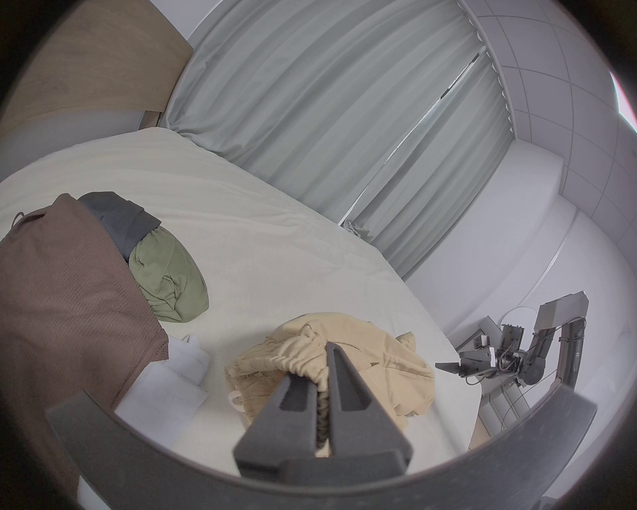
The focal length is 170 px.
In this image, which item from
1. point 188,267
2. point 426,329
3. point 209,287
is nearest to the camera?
point 188,267

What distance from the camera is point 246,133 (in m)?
0.797

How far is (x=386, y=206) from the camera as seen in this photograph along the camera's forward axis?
138.3 centimetres

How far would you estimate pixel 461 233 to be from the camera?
1710mm

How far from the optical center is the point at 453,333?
5.839ft

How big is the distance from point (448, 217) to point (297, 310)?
2105 millimetres

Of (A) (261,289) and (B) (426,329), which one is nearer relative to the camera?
(A) (261,289)

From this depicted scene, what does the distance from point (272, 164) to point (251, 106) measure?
0.376 m

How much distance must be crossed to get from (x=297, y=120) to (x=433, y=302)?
2.260 meters

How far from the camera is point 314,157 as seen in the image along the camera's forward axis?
1.024m

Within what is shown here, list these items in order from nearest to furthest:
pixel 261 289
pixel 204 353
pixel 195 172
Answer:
1. pixel 204 353
2. pixel 261 289
3. pixel 195 172

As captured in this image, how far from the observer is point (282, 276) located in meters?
0.390

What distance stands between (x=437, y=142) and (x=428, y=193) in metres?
0.484

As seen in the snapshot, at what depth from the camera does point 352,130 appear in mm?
959

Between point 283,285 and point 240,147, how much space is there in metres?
0.911

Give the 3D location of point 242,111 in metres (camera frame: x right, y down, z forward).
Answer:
(-0.420, -0.800, 0.730)

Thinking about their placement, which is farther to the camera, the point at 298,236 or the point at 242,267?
the point at 298,236

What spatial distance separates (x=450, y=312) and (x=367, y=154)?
1931 millimetres

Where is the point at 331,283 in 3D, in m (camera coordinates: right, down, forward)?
(0.038, 0.085, 0.512)

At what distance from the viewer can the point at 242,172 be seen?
0.869 meters

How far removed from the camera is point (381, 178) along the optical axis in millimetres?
1228

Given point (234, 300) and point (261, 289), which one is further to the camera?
point (261, 289)

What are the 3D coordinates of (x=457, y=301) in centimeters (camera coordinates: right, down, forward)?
(161.7, 54.2, 162.8)
